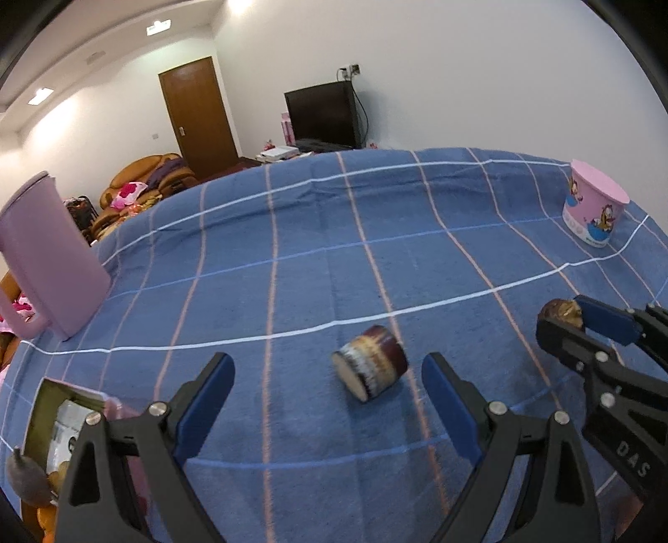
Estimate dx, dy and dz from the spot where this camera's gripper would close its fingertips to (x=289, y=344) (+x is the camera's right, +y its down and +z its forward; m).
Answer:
(-0.026, 0.006, 0.042)

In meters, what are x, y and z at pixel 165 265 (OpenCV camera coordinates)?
(-0.200, -0.025, 0.271)

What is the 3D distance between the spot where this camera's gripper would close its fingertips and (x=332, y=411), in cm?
3.7

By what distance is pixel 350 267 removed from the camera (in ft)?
0.727

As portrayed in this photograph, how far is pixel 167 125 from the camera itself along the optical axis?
2736 millimetres

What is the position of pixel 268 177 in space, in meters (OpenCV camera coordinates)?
(-0.070, -0.129, 0.279)

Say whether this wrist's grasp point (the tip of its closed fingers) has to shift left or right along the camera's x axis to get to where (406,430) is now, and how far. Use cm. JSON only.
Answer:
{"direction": "right", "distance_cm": 4.3}

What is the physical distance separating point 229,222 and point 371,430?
0.257 m

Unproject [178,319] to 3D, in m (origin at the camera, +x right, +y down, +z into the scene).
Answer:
(-0.137, 0.031, 0.207)

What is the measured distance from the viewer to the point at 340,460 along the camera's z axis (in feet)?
0.364

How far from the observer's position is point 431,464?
0.328ft

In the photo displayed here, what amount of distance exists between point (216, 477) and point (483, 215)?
0.345m

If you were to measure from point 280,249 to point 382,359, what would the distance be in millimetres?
169

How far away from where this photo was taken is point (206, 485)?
102 millimetres

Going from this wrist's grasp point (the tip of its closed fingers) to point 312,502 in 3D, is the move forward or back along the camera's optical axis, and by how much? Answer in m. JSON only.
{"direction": "back", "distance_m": 0.036}

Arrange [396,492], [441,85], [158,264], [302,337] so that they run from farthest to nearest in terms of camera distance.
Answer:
[441,85] → [158,264] → [302,337] → [396,492]

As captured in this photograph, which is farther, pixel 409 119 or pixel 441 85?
pixel 409 119

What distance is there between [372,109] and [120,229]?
1459 mm

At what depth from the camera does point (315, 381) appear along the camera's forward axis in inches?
5.86

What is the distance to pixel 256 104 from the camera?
239.2 cm

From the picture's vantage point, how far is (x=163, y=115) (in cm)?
260.4

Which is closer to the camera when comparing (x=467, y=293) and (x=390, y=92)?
(x=467, y=293)

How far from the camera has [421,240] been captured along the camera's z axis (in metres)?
0.234

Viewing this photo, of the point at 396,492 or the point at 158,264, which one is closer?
the point at 396,492

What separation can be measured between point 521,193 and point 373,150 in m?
0.207

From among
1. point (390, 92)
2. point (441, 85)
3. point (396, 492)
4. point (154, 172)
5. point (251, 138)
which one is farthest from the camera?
point (251, 138)

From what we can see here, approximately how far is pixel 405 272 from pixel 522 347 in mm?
113
